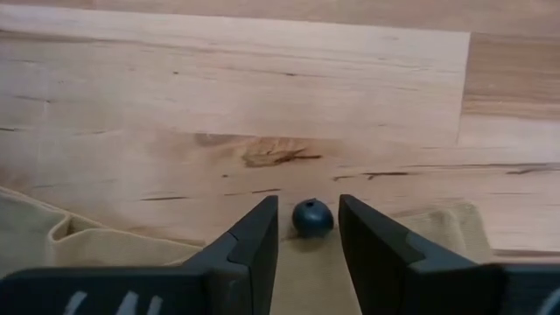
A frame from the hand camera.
Query: Compared to 37 mm, is the small dark berry wider?
Result: no
Query: What's the depth of the small dark berry in this frame?
Result: about 107 mm
